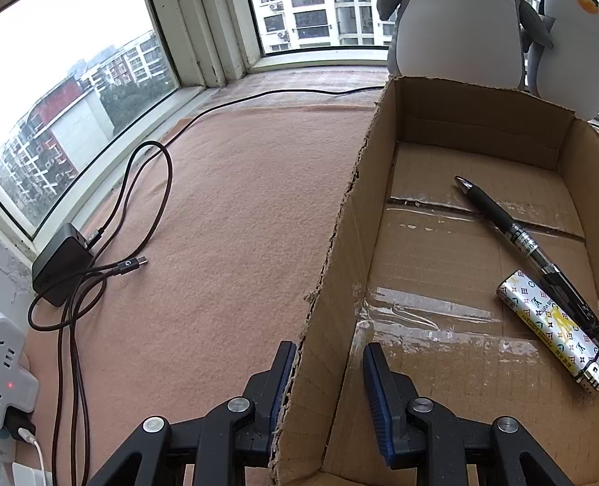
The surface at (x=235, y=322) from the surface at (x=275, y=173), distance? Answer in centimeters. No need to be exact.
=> Approx. 13 centimeters.
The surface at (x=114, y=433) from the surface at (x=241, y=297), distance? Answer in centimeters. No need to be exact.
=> Approx. 13 centimeters.
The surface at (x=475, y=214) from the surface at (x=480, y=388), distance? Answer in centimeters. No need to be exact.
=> Approx. 11 centimeters.
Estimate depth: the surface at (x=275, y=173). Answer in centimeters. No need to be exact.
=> Approx. 24 centimeters.
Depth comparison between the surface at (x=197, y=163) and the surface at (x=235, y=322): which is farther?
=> The surface at (x=197, y=163).
